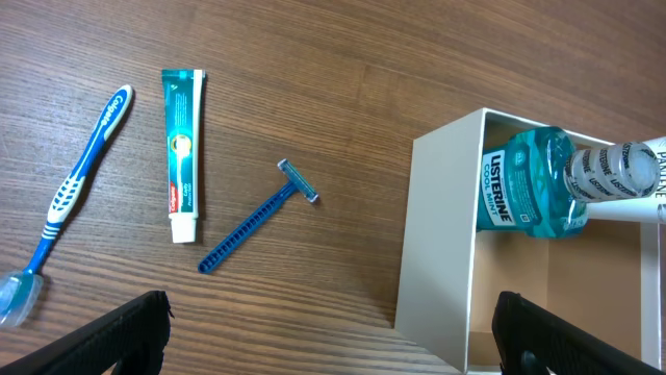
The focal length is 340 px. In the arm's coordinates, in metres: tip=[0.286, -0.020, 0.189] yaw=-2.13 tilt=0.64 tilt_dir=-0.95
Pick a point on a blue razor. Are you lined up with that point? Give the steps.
Blue razor: at (297, 183)
Where the gripper would land if lowered straight down: (267, 257)
Gap right in the picture: about 0.021 m
Gap up in the picture: about 0.063 m
Picture right, in the arm's axes = (cos(yaw), sin(yaw)) = (cos(-2.13), sin(-2.13)) = (-0.531, -0.848)
Picture up, in the arm's axes = (-sin(yaw), cos(yaw)) = (0.848, -0.531)
Move = gap right * picture right + gap up * picture up = 0.021 * (-0.531, -0.848) + 0.063 * (0.848, -0.531) = (0.042, -0.051) m
New position = tip + move = (0.286, -0.020) + (0.042, -0.051) = (0.328, -0.071) m
Length of the move = sqrt(0.042^2 + (-0.051)^2) = 0.066 m
Lined up (within 0.02 m)? 0.066 >= 0.02, so no
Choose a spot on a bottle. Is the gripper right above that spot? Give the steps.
Bottle: at (544, 177)
Where the gripper would land if lowered straight down: (267, 257)
Gap right in the picture: about 0.163 m
Gap up in the picture: about 0.057 m
Picture right, in the arm's axes = (cos(yaw), sin(yaw)) = (cos(-2.13), sin(-2.13)) = (-0.531, -0.848)
Picture up, in the arm's axes = (-sin(yaw), cos(yaw)) = (0.848, -0.531)
Move = gap right * picture right + gap up * picture up = 0.163 * (-0.531, -0.848) + 0.057 * (0.848, -0.531) = (-0.038, -0.168) m
New position = tip + move = (0.286, -0.020) + (-0.038, -0.168) = (0.248, -0.188) m
Length of the move = sqrt((-0.038)^2 + (-0.168)^2) = 0.172 m
Lined up (within 0.02 m)? 0.172 >= 0.02, so no
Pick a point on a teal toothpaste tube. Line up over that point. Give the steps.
Teal toothpaste tube: at (181, 79)
Where the gripper would land if lowered straight down: (267, 257)
Gap right in the picture: about -0.076 m
Gap up in the picture: about 0.146 m
Picture right, in the arm's axes = (cos(yaw), sin(yaw)) = (cos(-2.13), sin(-2.13)) = (-0.531, -0.848)
Picture up, in the arm's axes = (-sin(yaw), cos(yaw)) = (0.848, -0.531)
Move = gap right * picture right + gap up * picture up = -0.076 * (-0.531, -0.848) + 0.146 * (0.848, -0.531) = (0.164, -0.013) m
New position = tip + move = (0.286, -0.020) + (0.164, -0.013) = (0.450, -0.033) m
Length of the move = sqrt(0.164^2 + (-0.013)^2) = 0.165 m
Lined up to begin with (within 0.02 m)? 0.165 >= 0.02, so no
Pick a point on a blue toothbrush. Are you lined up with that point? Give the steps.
Blue toothbrush: at (22, 282)
Where the gripper would land if lowered straight down: (267, 257)
Gap right in the picture: about -0.167 m
Gap up in the picture: about -0.014 m
Picture right, in the arm's axes = (cos(yaw), sin(yaw)) = (cos(-2.13), sin(-2.13)) = (-0.531, -0.848)
Picture up, in the arm's axes = (-sin(yaw), cos(yaw)) = (0.848, -0.531)
Move = gap right * picture right + gap up * picture up = -0.167 * (-0.531, -0.848) + (-0.014) * (0.848, -0.531) = (0.077, 0.149) m
New position = tip + move = (0.286, -0.020) + (0.077, 0.149) = (0.363, 0.129) m
Length of the move = sqrt(0.077^2 + 0.149^2) = 0.168 m
Lined up (within 0.02 m)? 0.168 >= 0.02, so no
